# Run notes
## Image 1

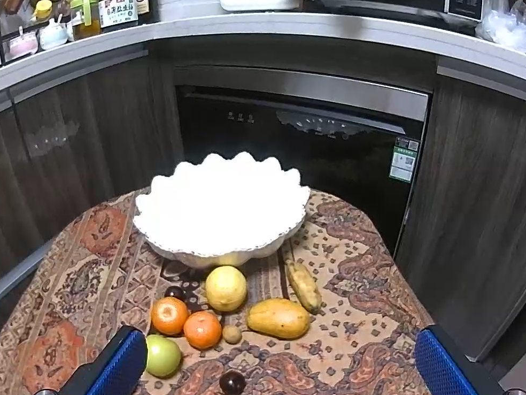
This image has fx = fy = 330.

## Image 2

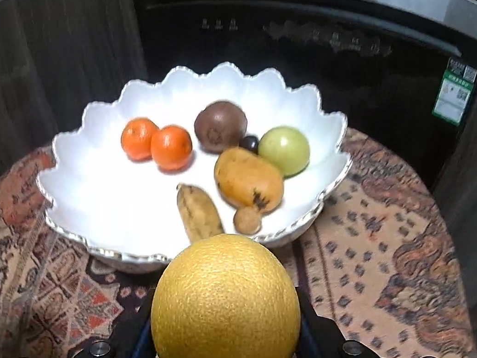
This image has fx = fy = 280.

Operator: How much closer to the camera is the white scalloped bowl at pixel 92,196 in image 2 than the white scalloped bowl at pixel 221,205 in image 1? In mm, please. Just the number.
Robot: 341
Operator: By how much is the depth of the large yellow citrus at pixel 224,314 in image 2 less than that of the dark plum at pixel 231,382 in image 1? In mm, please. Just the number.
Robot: 246
